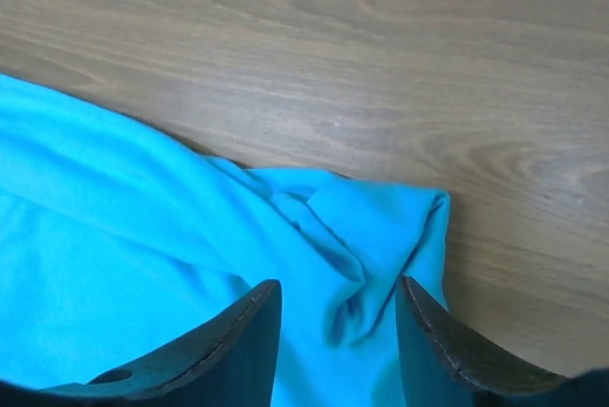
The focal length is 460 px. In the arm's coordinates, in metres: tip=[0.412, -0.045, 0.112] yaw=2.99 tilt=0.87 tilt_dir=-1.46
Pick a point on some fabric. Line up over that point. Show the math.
Fabric: at (113, 230)
Going straight down, the gripper lands at: (385, 265)
Offset right in the picture ≈ -0.158 m
Offset up in the picture ≈ 0.015 m
Picture right, in the arm's axes = (cos(yaw), sin(yaw)) = (cos(2.99), sin(2.99)) = (-0.989, 0.151)
Picture up, in the arm's axes = (-sin(yaw), cos(yaw)) = (-0.151, -0.989)
Move = offset right × picture right + offset up × picture up = -0.158 × (-0.989, 0.151) + 0.015 × (-0.151, -0.989) = (0.154, -0.039) m
New position = tip + move = (0.412, -0.045) + (0.154, -0.039) = (0.566, -0.084) m
Distance to move = √(0.154² + (-0.039)²) = 0.159 m
Lined up before moving (within 0.02 m)? 0.159 ≥ 0.02, so no
